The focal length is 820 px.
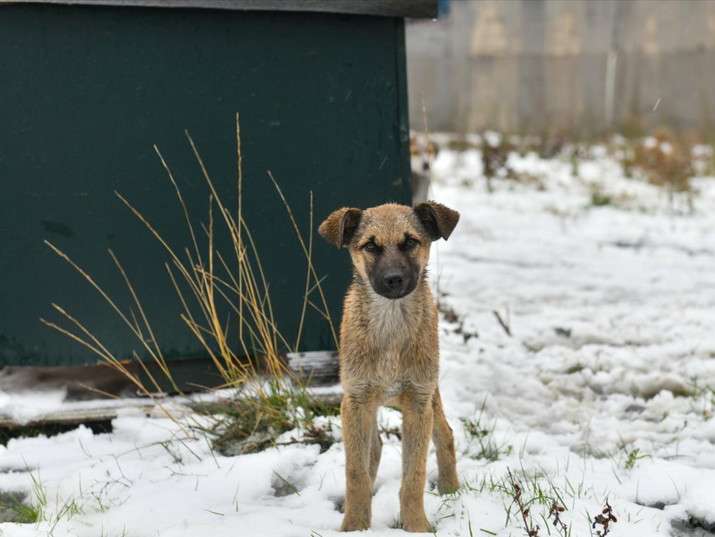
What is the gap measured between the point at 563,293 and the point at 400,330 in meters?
3.83

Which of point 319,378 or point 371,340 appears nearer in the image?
point 371,340

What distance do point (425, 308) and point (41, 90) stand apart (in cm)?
215

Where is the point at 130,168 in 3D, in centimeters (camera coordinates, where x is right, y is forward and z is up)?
(-108, 390, 47)

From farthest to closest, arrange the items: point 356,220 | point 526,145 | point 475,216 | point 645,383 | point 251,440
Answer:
point 526,145, point 475,216, point 645,383, point 251,440, point 356,220

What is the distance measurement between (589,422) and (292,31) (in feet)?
7.65

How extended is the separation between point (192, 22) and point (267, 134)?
0.61 m

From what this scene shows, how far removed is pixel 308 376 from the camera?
4147 mm

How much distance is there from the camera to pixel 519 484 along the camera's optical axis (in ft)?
9.94

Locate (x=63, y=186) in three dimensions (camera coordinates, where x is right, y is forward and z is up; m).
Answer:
(-1.38, 3.88, 0.39)

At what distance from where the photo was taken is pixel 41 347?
4.03 m

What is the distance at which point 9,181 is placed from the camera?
3.86m

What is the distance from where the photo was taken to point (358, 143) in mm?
4009

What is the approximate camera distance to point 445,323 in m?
5.31

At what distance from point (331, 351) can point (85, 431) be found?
4.09ft

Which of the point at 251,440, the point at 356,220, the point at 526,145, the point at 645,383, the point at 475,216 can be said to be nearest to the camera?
the point at 356,220

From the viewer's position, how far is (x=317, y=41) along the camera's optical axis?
391 cm

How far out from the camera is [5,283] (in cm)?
395

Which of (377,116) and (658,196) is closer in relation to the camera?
(377,116)

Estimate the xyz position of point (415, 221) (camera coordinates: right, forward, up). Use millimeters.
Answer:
(196, 2760, 160)

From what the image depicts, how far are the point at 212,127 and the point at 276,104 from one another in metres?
0.32

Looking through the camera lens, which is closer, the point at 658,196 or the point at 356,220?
the point at 356,220

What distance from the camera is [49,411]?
155 inches
